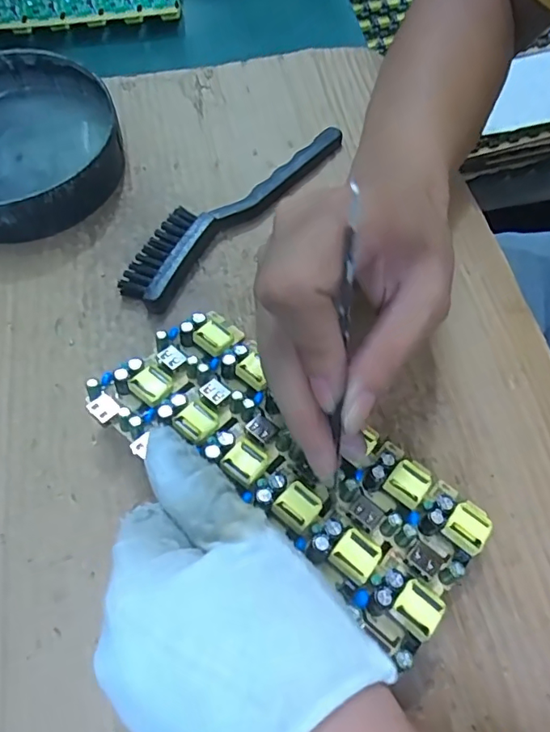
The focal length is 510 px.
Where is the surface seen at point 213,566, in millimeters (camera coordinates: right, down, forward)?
(-20, 64, 164)

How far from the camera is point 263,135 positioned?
1.139ft

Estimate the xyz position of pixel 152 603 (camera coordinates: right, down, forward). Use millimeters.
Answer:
(-38, 74, 159)

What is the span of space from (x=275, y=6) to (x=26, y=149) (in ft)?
0.865

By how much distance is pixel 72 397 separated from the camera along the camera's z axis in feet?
0.878

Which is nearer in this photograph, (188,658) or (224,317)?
(188,658)

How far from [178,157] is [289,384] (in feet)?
0.733

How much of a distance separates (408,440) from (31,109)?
0.334 metres

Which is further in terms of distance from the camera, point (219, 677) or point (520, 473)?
point (520, 473)

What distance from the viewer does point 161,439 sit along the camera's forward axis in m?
0.206

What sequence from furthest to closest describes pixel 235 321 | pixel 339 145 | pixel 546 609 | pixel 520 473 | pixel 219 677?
pixel 339 145, pixel 235 321, pixel 520 473, pixel 546 609, pixel 219 677

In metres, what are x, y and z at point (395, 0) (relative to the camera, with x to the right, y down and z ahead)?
(0.188, -0.572, 0.803)

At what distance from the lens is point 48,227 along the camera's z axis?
1.016ft

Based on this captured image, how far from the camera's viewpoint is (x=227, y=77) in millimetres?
370

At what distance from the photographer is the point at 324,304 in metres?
0.166

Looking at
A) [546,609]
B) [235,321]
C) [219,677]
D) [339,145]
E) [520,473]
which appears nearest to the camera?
[219,677]

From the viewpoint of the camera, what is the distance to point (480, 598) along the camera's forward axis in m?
0.222

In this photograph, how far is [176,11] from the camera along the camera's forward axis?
0.407 metres

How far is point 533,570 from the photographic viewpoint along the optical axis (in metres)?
0.226

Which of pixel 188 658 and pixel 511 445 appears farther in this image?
pixel 511 445

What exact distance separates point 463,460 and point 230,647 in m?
0.147

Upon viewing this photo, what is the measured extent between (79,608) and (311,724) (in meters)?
0.128

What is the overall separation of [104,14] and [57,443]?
349 mm
